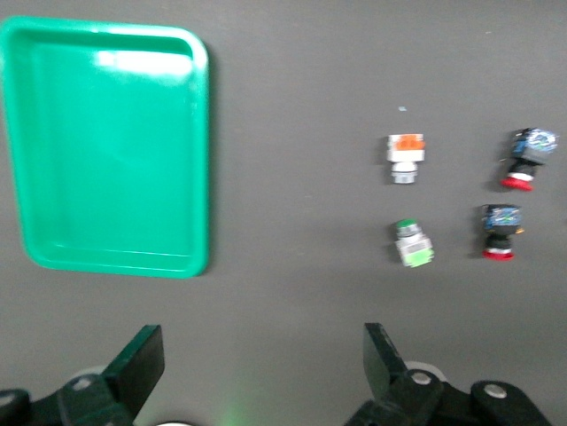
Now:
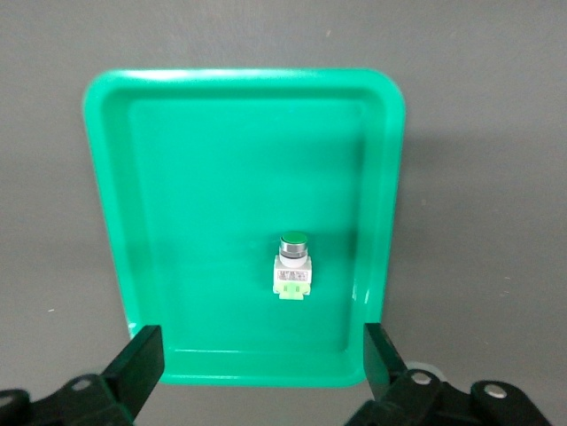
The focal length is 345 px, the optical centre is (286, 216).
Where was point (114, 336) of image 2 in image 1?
[15, 232]
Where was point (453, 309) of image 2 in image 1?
[270, 221]
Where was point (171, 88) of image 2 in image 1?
[58, 34]
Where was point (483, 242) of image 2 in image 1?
[284, 165]
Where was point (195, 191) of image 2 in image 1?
[79, 113]
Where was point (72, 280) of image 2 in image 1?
out of view
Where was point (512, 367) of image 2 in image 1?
[323, 277]
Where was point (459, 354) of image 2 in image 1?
[280, 263]
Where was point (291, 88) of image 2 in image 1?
[136, 40]
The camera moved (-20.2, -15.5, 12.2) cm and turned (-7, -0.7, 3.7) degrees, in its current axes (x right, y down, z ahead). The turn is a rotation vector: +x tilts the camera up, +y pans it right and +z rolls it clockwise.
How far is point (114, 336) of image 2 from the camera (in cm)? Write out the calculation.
Same point in image 1: (15, 232)
Lens distortion: small
Corrected for the turn = (15, 232) rotated by (7, 0.7, -3.7) degrees = (22, 207)
Parallax in y = 207 - 336 = -129 px
Pixels from centre = 207 - 216 = -9 px
Depth = (focal length · move down - pixels from centre · move ahead) / parallax = (345 · (-15.5) - (-9) · 12.2) / (-129) = (-5347.5 - (-109.8)) / (-129) = -5237.7 / (-129) = 40.6 cm
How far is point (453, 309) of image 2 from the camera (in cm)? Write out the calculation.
Same point in image 1: (270, 221)
Lens distortion: small
Corrected for the turn = (270, 221) rotated by (7, 0.7, -3.7) degrees = (273, 180)
Parallax in x = 273 - 453 = -180 px
Pixels from centre = 273 - 286 = -13 px
Depth = (focal length · move right - pixels from centre · move ahead) / parallax = (345 · (-20.2) - (-13) · 12.2) / (-180) = (-6969 - (-158.6)) / (-180) = -6810.4 / (-180) = 37.8 cm
